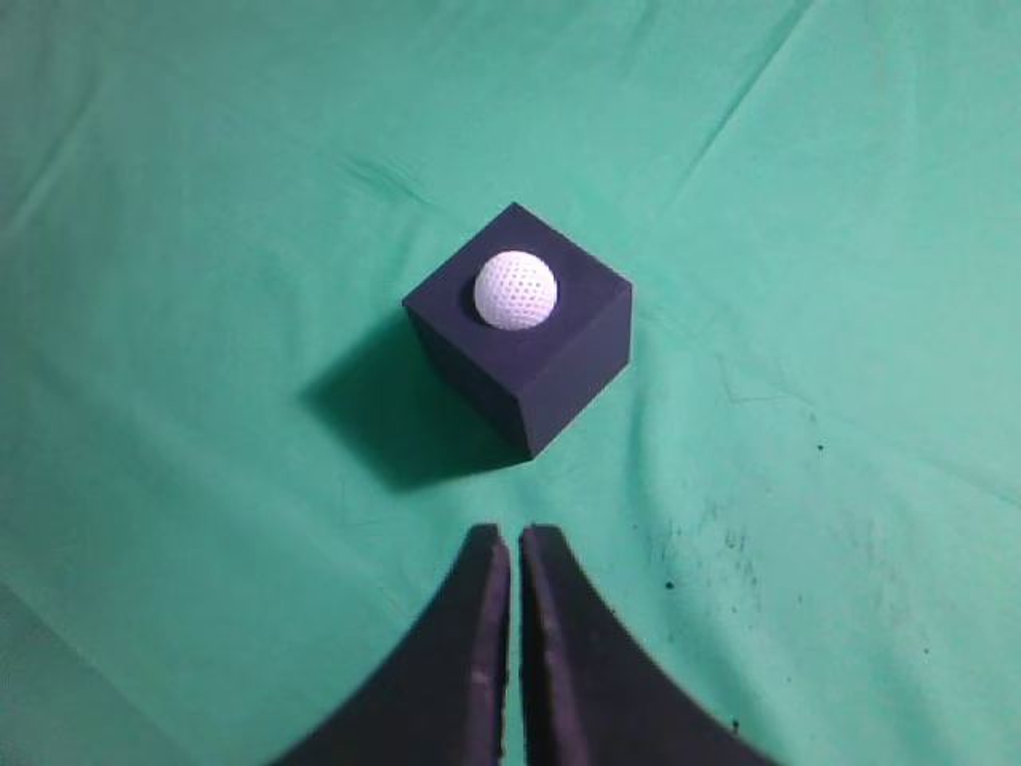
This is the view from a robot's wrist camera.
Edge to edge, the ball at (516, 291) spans 4.0 centimeters.
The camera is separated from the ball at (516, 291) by 36.7 centimeters.
